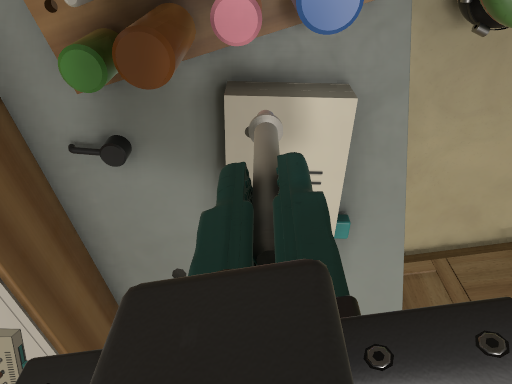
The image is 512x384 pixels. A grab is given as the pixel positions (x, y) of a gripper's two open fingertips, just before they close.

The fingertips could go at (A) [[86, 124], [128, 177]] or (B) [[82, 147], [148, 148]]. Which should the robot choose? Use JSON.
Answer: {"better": "A", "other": "finger_hits_object"}

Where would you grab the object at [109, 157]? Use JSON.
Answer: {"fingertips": [[98, 160], [104, 124]]}

